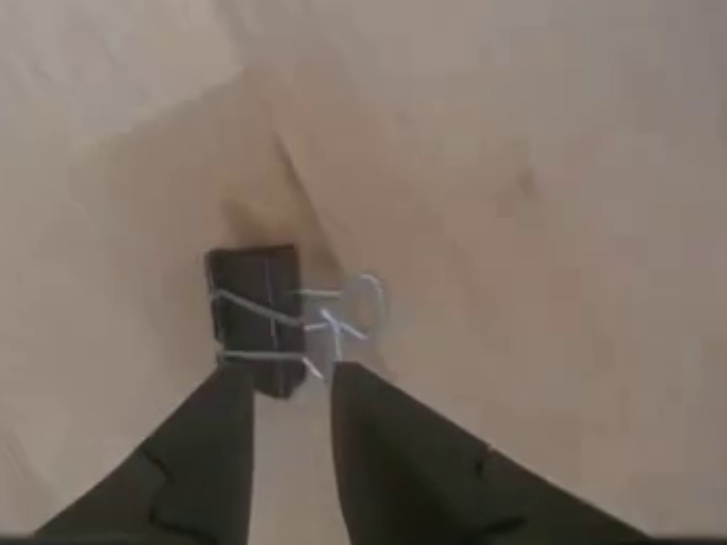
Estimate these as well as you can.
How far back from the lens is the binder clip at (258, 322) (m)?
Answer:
0.15
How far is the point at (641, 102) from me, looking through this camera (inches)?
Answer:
6
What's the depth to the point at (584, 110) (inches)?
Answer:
6
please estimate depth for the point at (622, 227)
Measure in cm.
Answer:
16
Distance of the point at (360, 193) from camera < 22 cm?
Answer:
yes
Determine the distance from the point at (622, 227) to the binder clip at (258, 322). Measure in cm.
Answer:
8
